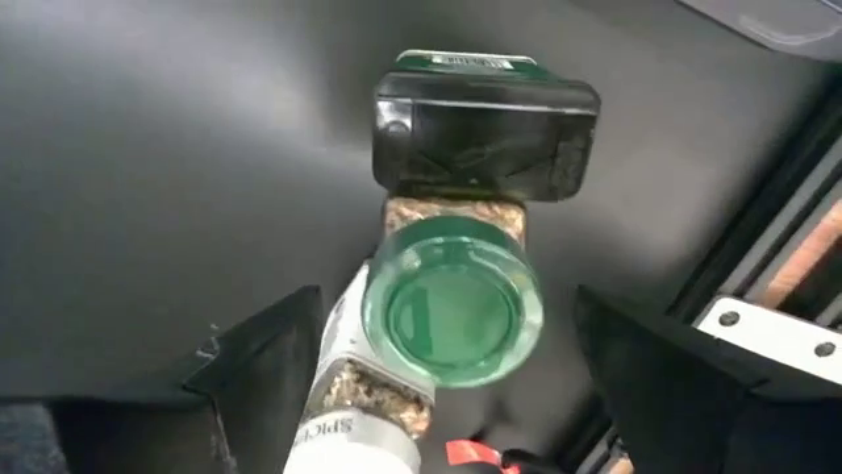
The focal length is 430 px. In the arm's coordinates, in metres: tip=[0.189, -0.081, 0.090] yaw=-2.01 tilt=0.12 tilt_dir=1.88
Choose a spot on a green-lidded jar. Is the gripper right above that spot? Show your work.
Green-lidded jar: at (454, 306)
Spot straight below the gripper: (460, 306)
Error right in the picture: about -0.001 m
Error up in the picture: about 0.005 m
Picture right, in the arm's axes = (cos(yaw), sin(yaw)) = (cos(-2.01), sin(-2.01)) = (-0.425, -0.905)
Picture up, in the arm's axes = (-sin(yaw), cos(yaw)) = (0.905, -0.425)
Move = error right * picture right + error up * picture up = -0.001 * (-0.425, -0.905) + 0.005 * (0.905, -0.425) = (0.005, -0.001) m
New position = tip + move = (0.189, -0.081) + (0.005, -0.001) = (0.194, -0.082) m
Length of the move = sqrt(0.005^2 + (-0.001)^2) = 0.005 m
Lined up (within 0.02 m)? 0.005 < 0.02, so yes
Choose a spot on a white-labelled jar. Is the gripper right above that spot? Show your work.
White-labelled jar: at (362, 415)
Spot straight below the gripper: (460, 306)
Error right in the picture: about -0.029 m
Error up in the picture: about -0.049 m
Picture right, in the arm's axes = (cos(yaw), sin(yaw)) = (cos(-2.01), sin(-2.01)) = (-0.425, -0.905)
Picture up, in the arm's axes = (-sin(yaw), cos(yaw)) = (0.905, -0.425)
Move = error right * picture right + error up * picture up = -0.029 * (-0.425, -0.905) + (-0.049) * (0.905, -0.425) = (-0.032, 0.047) m
New position = tip + move = (0.189, -0.081) + (-0.032, 0.047) = (0.157, -0.034) m
Length of the move = sqrt((-0.032)^2 + 0.047^2) = 0.057 m
Lined up (within 0.02 m)? 0.057 >= 0.02, so no
